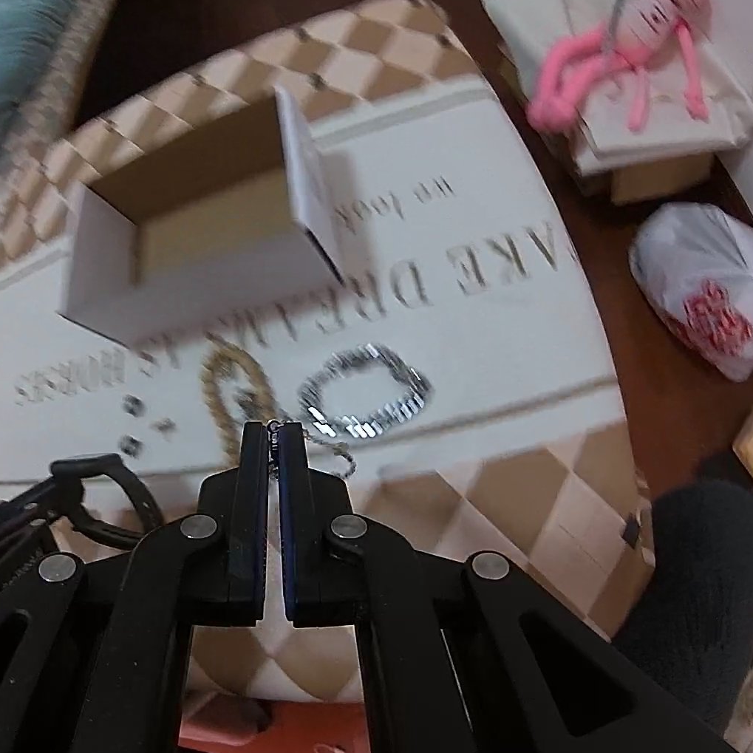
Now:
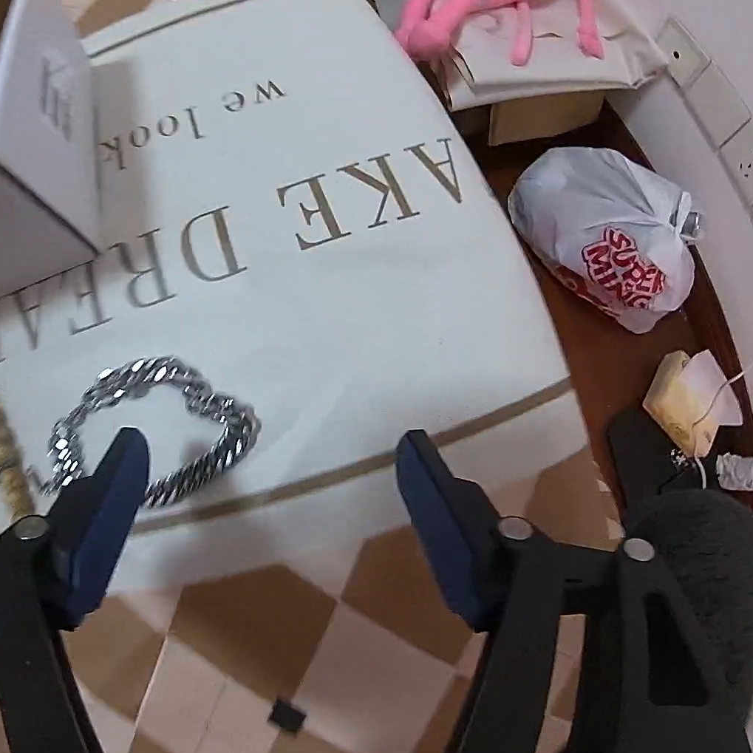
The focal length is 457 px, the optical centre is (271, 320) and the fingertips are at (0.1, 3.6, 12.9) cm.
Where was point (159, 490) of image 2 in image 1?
[374, 424]
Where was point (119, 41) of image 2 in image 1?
[334, 131]
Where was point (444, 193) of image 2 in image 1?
[545, 262]
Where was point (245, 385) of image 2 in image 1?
[427, 367]
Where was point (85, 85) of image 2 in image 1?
[320, 168]
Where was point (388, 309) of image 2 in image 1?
[508, 330]
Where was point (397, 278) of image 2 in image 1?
[514, 313]
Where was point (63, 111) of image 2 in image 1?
[318, 193]
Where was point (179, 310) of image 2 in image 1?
[389, 322]
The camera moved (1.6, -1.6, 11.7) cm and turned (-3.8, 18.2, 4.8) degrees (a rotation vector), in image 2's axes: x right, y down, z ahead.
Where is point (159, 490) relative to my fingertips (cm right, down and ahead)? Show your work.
Same point in image 1: (374, 424)
Lens distortion: small
Without the rotation = (374, 424) rotated by (3.8, -18.2, -4.8) degrees = (234, 388)
Parallax in y = 388 − 490 = -102 px
Pixels from centre = 388 − 320 = 68 px
Depth = (focal length × move down − pixels from centre × move ahead) / parallax = (457 × (-1.6) − 68 × 11.7) / (-102) = (-731.2 − 795.6) / (-102) = -1526.8 / (-102) = 15.0 cm
Right of the camera ≈ -4.0 cm
Down from the camera ≈ 6.0 cm
Offset = (right, down, depth) − fingertips = (-4.0, 6.0, 15.0) − (0.1, 3.6, 12.9) = (-4.1, 2.4, 2.1) cm
If I closed now, would that point be between the fingertips? no
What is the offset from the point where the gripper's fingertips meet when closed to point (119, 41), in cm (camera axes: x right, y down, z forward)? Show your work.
Same point in image 1: (334, 131)
Lens distortion: too large to triangulate
Depth ≈ 20.2 cm
Right of the camera ≈ -8.2 cm
Down from the camera ≈ -15.0 cm
Offset = (right, down, depth) − fingertips = (-8.2, -15.0, 20.2) − (0.1, 3.6, 12.9) = (-8.3, -18.6, 7.3) cm
If I closed now, would that point be between the fingertips? no
